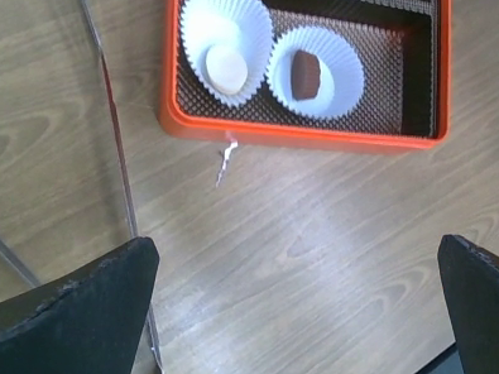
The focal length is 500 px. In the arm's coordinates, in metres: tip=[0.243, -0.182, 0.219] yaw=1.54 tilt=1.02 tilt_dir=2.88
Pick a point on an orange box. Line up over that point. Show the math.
Orange box: pixel (393, 14)
Where the gripper would land: (193, 243)
Gap right in the image ≈ 0.141 m
Gap up in the image ≈ 0.171 m
Image right, in the arm's axes = (cos(yaw), sin(yaw)) = (cos(1.54), sin(1.54)) = (0.031, 1.000)
Image up, in the arm's axes = (-sin(yaw), cos(yaw)) = (-1.000, 0.031)
Move = gap right × image right + gap up × image up = 0.141 × (0.031, 1.000) + 0.171 × (-1.000, 0.031) = (-0.167, 0.146) m
Target = tip + move = (0.243, -0.182) + (-0.167, 0.146) = (0.076, -0.036) m
Length of the move = √((-0.167)² + 0.146²) = 0.222 m
Lined up before the move (within 0.02 m)? 0.222 ≥ 0.02, so no
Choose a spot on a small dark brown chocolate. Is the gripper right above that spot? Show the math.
Small dark brown chocolate: pixel (303, 65)
Where the gripper would land: (193, 243)
Gap right in the image ≈ 0.071 m
Gap up in the image ≈ 0.126 m
Image right, in the arm's axes = (cos(yaw), sin(yaw)) = (cos(1.54), sin(1.54)) = (0.031, 1.000)
Image up, in the arm's axes = (-sin(yaw), cos(yaw)) = (-1.000, 0.031)
Move = gap right × image right + gap up × image up = 0.071 × (0.031, 1.000) + 0.126 × (-1.000, 0.031) = (-0.124, 0.075) m
Target = tip + move = (0.243, -0.182) + (-0.124, 0.075) = (0.119, -0.107) m
Length of the move = √((-0.124)² + 0.075²) = 0.145 m
Lined up (within 0.02 m)? 0.145 ≥ 0.02, so no
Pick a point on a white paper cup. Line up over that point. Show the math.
White paper cup: pixel (222, 14)
Where the gripper would land: (193, 243)
Gap right in the image ≈ 0.010 m
Gap up in the image ≈ 0.150 m
Image right, in the arm's axes = (cos(yaw), sin(yaw)) = (cos(1.54), sin(1.54)) = (0.031, 1.000)
Image up, in the arm's axes = (-sin(yaw), cos(yaw)) = (-1.000, 0.031)
Move = gap right × image right + gap up × image up = 0.010 × (0.031, 1.000) + 0.150 × (-1.000, 0.031) = (-0.150, 0.015) m
Target = tip + move = (0.243, -0.182) + (-0.150, 0.015) = (0.093, -0.167) m
Length of the move = √((-0.150)² + 0.015²) = 0.151 m
Lined up before the move (within 0.02 m)? 0.151 ≥ 0.02, so no
